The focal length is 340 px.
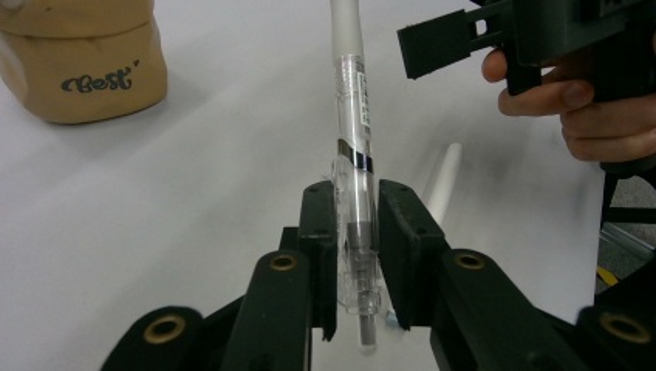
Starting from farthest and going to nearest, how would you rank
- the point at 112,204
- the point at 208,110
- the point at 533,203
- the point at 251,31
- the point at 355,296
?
the point at 251,31
the point at 533,203
the point at 208,110
the point at 112,204
the point at 355,296

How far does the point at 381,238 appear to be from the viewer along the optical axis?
8.9 cm

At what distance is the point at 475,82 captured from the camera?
1.079 feet

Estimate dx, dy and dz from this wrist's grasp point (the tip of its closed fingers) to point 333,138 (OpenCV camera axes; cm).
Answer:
(-0.6, -4.2, 13.1)

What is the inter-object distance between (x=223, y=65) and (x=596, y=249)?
0.31m

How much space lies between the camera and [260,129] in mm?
234

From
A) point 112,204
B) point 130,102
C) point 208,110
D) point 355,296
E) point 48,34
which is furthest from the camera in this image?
point 208,110

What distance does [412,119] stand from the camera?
276 mm

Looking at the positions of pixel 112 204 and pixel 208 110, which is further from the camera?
pixel 208 110

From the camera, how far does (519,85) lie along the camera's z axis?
0.19 metres

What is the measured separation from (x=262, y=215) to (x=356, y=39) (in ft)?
0.41

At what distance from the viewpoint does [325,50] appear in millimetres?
302

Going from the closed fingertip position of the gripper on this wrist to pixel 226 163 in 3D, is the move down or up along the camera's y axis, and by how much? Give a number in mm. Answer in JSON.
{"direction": "up", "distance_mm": 22}

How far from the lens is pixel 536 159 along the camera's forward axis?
0.28 m

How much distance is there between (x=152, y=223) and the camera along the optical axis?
179mm

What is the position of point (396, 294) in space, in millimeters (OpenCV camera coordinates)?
(16, 25, 78)

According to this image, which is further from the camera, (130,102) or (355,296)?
(130,102)

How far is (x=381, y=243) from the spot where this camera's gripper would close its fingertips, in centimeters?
2.6

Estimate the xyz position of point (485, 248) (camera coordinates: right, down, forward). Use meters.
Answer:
(0.103, 0.041, 0.220)

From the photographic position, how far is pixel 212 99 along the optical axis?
9.39 inches

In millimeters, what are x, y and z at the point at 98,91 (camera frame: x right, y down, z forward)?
(-128, -52, 185)

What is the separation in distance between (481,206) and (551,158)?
104 millimetres

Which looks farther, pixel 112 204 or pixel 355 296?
pixel 112 204

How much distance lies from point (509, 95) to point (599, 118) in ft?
0.15

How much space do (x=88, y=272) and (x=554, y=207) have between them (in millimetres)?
305

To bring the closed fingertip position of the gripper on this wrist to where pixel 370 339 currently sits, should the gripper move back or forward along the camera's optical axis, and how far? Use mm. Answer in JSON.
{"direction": "back", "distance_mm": 24}

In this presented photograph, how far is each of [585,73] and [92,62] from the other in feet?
0.88
